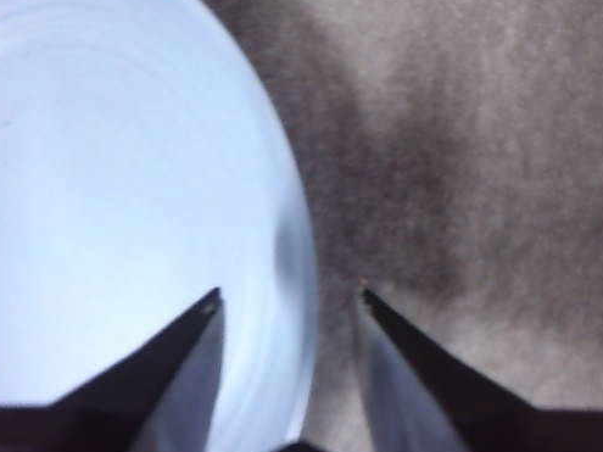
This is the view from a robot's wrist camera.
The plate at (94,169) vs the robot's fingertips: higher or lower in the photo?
Higher.
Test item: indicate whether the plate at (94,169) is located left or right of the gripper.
Left.
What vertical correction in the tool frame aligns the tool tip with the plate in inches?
0.8 inches up.
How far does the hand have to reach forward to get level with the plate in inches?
2.1 inches.
